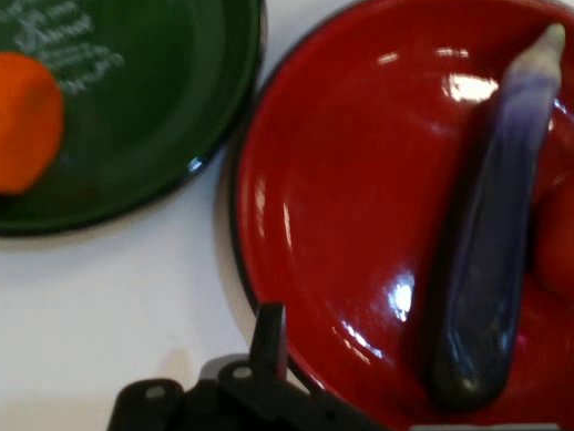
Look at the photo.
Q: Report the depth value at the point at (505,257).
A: 31.5 cm
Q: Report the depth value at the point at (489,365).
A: 30.5 cm
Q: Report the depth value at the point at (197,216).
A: 34.2 cm
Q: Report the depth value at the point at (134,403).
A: 11.9 cm
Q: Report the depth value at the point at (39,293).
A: 32.7 cm
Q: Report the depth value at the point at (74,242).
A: 33.4 cm
